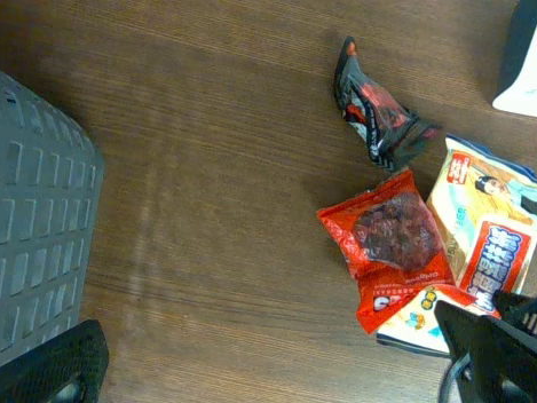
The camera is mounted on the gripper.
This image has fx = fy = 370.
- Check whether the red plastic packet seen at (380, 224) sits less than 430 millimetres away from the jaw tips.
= Yes.
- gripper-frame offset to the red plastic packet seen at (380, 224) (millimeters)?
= right: 85, down: 100, forward: 241
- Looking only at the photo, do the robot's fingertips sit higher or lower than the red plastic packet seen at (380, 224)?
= Lower.
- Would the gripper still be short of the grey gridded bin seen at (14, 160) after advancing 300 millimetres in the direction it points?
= No.
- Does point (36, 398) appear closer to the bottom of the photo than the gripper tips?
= Yes.
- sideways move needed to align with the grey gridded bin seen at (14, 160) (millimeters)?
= left: 167
